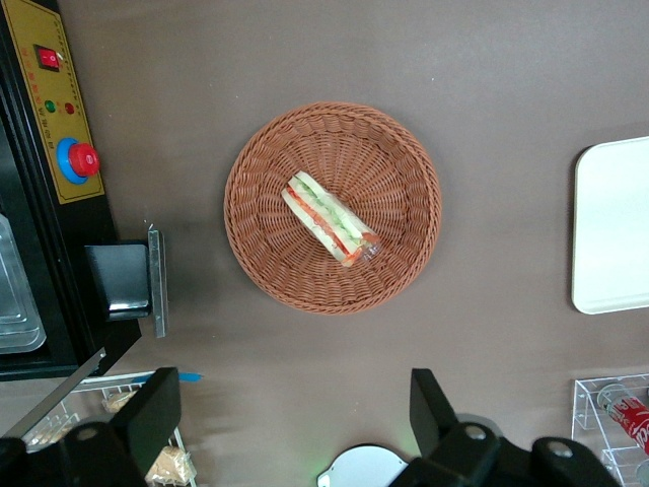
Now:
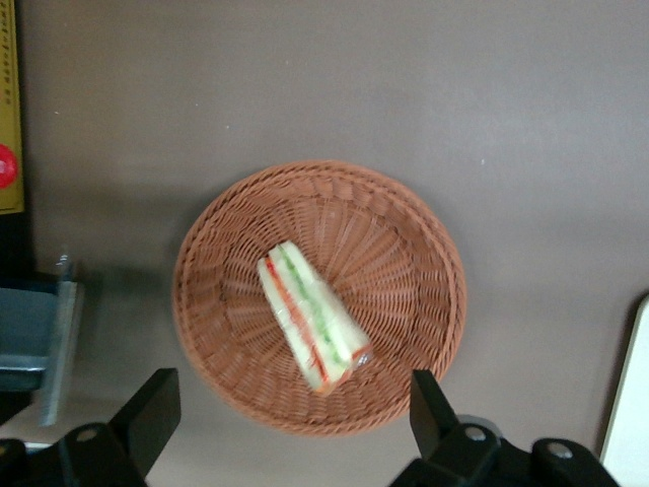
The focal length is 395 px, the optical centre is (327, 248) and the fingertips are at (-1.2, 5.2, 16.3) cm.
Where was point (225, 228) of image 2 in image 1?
[253, 172]
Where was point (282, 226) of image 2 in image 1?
[293, 162]
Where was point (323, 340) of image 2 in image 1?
[339, 228]
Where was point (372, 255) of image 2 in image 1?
[364, 169]
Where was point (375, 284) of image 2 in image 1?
[371, 190]
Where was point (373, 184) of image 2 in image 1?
[352, 112]
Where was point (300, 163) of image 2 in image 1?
[297, 109]
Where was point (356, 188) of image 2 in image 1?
[341, 119]
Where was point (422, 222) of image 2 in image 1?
[394, 133]
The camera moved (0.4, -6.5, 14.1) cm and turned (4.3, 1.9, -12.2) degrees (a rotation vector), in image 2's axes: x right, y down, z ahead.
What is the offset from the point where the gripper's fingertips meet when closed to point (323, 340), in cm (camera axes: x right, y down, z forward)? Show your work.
Match in image 1: (339, 228)
Lens distortion: small
With the camera's turn undone = (339, 228) rotated by (-4.3, -1.9, 12.2) degrees = (327, 259)
Parallax in y = 259 - 340 = -81 px
Pixels from centre = 259 - 248 = 11 px
Depth = (focal length * move down - pixels from centre * move ahead) / parallax = (395 * (-6.5) - 11 * 14.1) / (-81) = (-2567.5 - 155.1) / (-81) = -2722.6 / (-81) = 33.6 cm
Right of the camera = (x - centre x) * depth / focal length = (323 - 327) * 33.6 / 395 = -0.3 cm
Down from the camera = (y - centre y) * depth / focal length = (340 - 248) * 33.6 / 395 = 7.8 cm
Offset = (right, down, depth) - fingertips = (-0.3, 7.8, 33.6) - (-1.2, 5.2, 16.3) = (0.9, 2.6, 17.3) cm
Between the fingers? no
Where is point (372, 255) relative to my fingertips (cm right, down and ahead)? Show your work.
Match in image 1: (364, 169)
Lens distortion: small
With the camera's turn undone = (364, 169) rotated by (-4.3, -1.9, 12.2) degrees = (363, 207)
Parallax in y = 207 - 255 = -48 px
Pixels from centre = 207 - 248 = -41 px
Depth = (focal length * move down - pixels from centre * move ahead) / parallax = (395 * (-6.5) - (-41) * 14.1) / (-48) = (-2567.5 - (-578.1)) / (-48) = -1989.4 / (-48) = 41.4 cm
Right of the camera = (x - centre x) * depth / focal length = (372 - 327) * 41.4 / 395 = 4.7 cm
Down from the camera = (y - centre y) * depth / focal length = (255 - 248) * 41.4 / 395 = 0.7 cm
Offset = (right, down, depth) - fingertips = (4.7, 0.7, 41.4) - (-1.2, 5.2, 16.3) = (5.9, -4.5, 25.1) cm
Between the fingers? no
